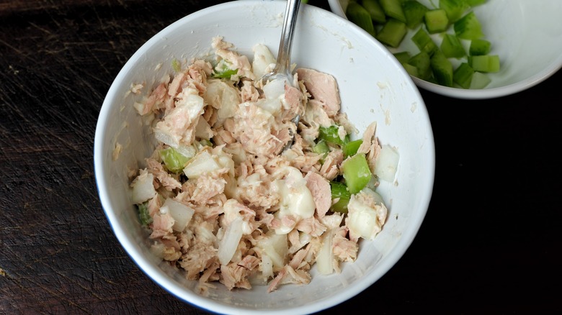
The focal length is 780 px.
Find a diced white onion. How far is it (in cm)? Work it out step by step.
Location: (230, 242)
Edge pixels: (221, 264), (239, 218)
Span in pixels = √((239 − 221)² + (264 − 218)²) = 49 px
Physical span ≈ 2.1 cm
Distance = focal length × physical span ÷ span in pixels = 780 × 2.1 ÷ 49 = 33.4 cm
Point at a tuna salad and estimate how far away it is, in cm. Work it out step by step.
Location: (251, 175)
Edge pixels: (132, 90), (370, 239)
Span in pixels = √((370 − 132)² + (239 − 90)²) = 281 px
Physical span ≈ 12.2 cm
Distance = focal length × physical span ÷ span in pixels = 780 × 12.2 ÷ 281 = 33.9 cm
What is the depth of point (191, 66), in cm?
34.8
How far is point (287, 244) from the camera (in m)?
0.336
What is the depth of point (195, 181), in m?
0.338
